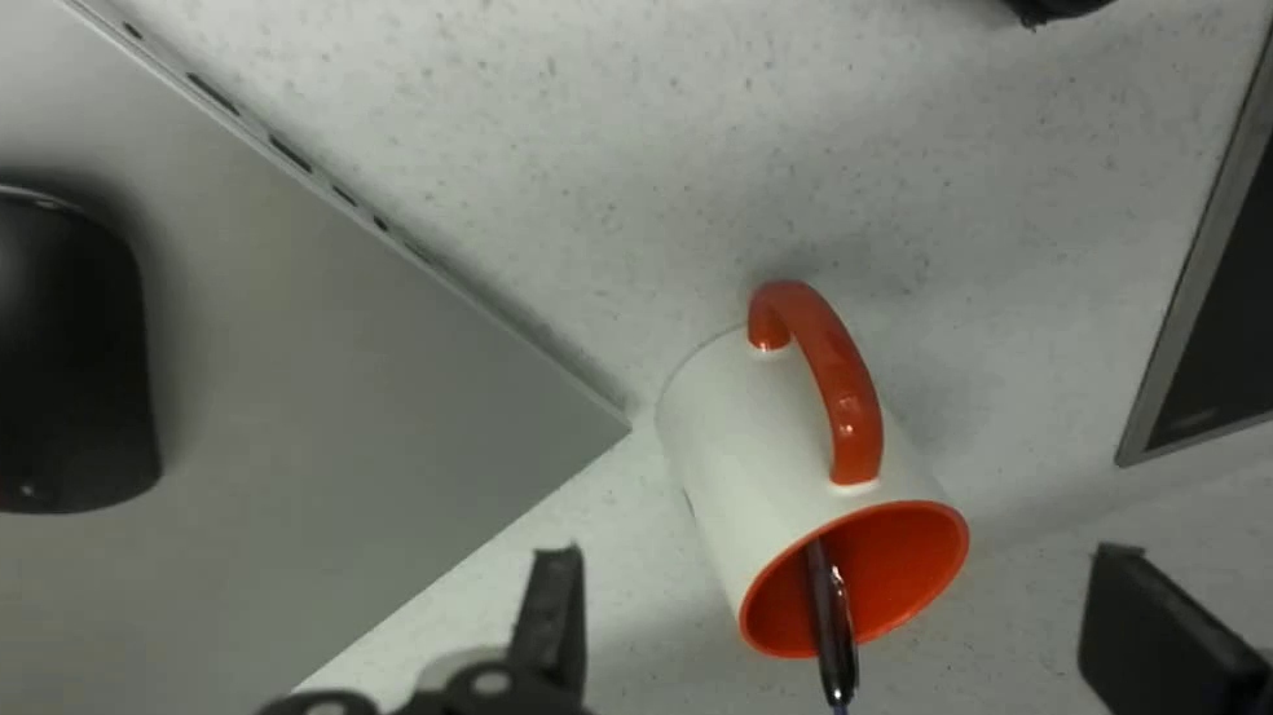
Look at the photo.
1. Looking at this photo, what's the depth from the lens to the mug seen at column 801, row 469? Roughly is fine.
Roughly 30 centimetres.
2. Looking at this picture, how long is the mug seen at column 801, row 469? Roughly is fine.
Probably 13 centimetres.
